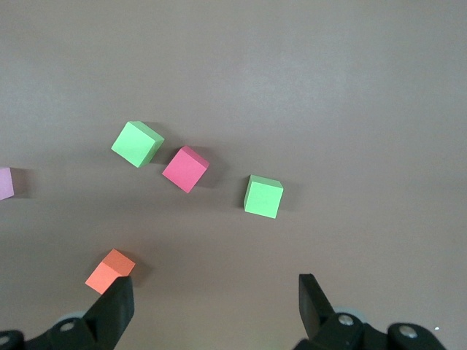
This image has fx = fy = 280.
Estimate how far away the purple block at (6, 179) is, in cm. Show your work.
Real size: about 6.0 cm
Edges: (6, 168), (6, 197)
Size in pixels = 197 - 168 = 29 px
Distance from the camera = focal length * real size / size in pixels = 280 * 6.0 / 29 = 57.9 cm
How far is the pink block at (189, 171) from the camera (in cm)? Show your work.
Real size: about 5.8 cm
Edges: (173, 159), (199, 179)
Size in pixels = sqrt((199 - 173)^2 + (179 - 159)^2) = 33 px
Distance from the camera = focal length * real size / size in pixels = 280 * 5.8 / 33 = 49.2 cm
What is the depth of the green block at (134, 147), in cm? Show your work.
Real size: about 7.2 cm
Edges: (126, 160), (148, 127)
Size in pixels = sqrt((148 - 126)^2 + (160 - 127)^2) = 40 px
Distance from the camera = focal length * real size / size in pixels = 280 * 7.2 / 40 = 50.4 cm
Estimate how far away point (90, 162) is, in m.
0.569
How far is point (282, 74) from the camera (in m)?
0.529
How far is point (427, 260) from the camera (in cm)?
60.8
